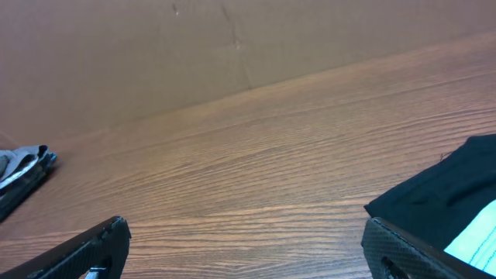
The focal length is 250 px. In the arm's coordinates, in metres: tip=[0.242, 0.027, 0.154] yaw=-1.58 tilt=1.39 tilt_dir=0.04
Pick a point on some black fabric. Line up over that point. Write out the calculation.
Black fabric: pixel (431, 205)
Where the gripper would land: below the picture
Offset right in the picture: about 0.139 m
Offset up in the picture: about 0.103 m
Picture right, in the arm's axes = (cos(yaw), sin(yaw)) = (cos(-1.58), sin(-1.58)) = (-0.009, -1.000)
Picture up, in the arm's axes = (-sin(yaw), cos(yaw)) = (1.000, -0.009)
Move = offset right * picture right + offset up * picture up = 0.139 * (-0.009, -1.000) + 0.103 * (1.000, -0.009) = (0.102, -0.140) m
Target = tip + move = (0.242, 0.027) + (0.102, -0.140) = (0.344, -0.113) m
Length of the move = sqrt(0.102^2 + (-0.140)^2) = 0.173 m
Already lined up (within 0.02 m)? 0.173 >= 0.02, so no
